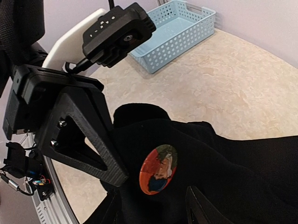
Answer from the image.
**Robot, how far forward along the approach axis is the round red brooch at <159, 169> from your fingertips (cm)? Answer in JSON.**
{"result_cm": 2.2}

